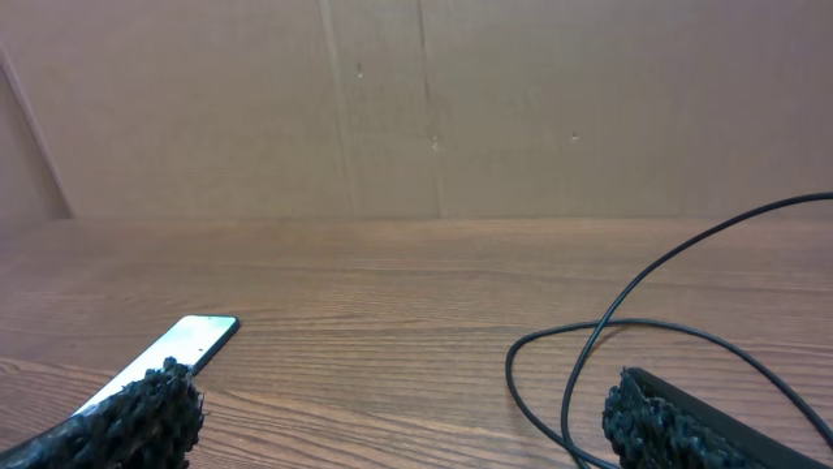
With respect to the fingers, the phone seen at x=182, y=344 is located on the left.
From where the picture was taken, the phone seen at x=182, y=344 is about 42.5 cm away.
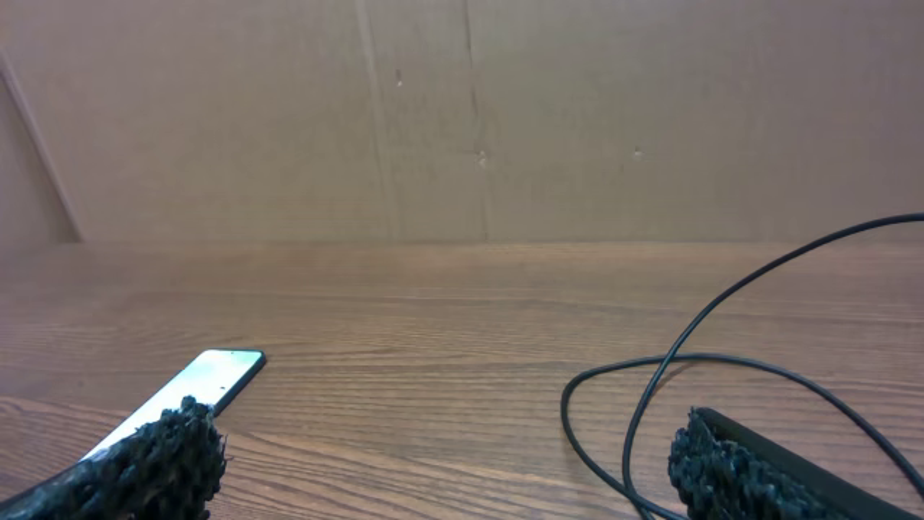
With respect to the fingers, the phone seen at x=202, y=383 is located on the left.
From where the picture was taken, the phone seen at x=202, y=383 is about 42.3 cm away.
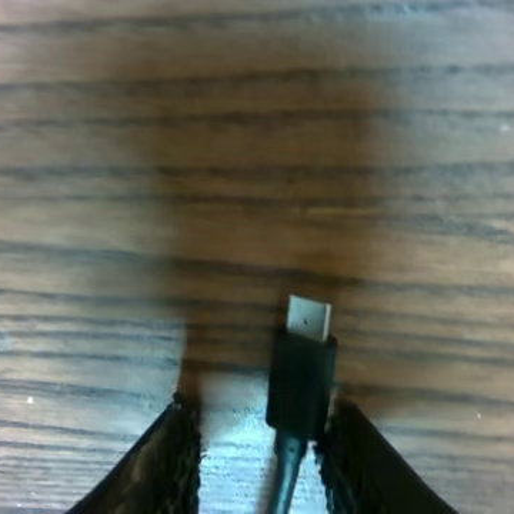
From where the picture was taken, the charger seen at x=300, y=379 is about 8.9 cm away.
